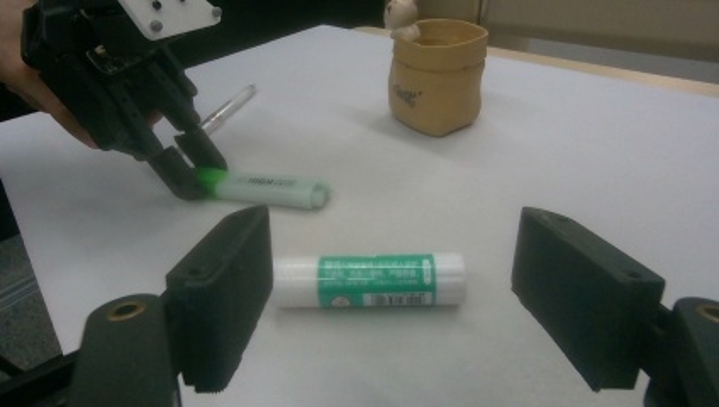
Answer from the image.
depth at point (363, 158) = 304 mm.
lens-to-glue stick at (370, 280) distance = 178 mm.
Euclidean point (299, 297)–the glue stick at (370, 280) = 36 mm.
